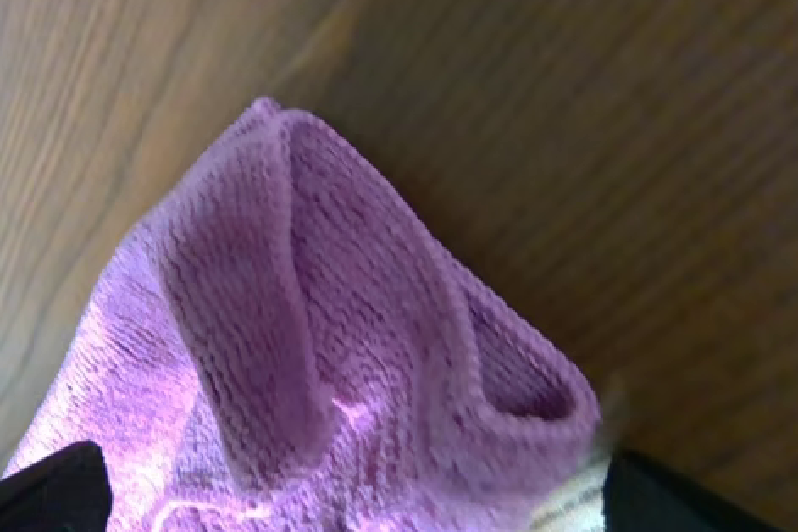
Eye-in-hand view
(1) Calculate the end-effector-frame translation, excluding approach, that aligns the gripper with the purple cloth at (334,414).
Solution: 0.3 cm left and 0.7 cm up
(2) How far ahead of the fingertips, along the approach axis, is the purple cloth?
Solution: 1.1 cm
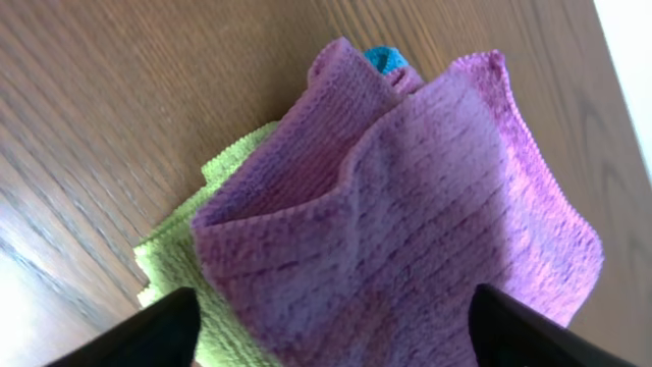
(3) How far ahead of the fingertips, along the approach axis, is the cloth at (166,259)?
Options: 1.8 cm | 7.5 cm | 3.7 cm | 15.2 cm
Solution: 3.7 cm
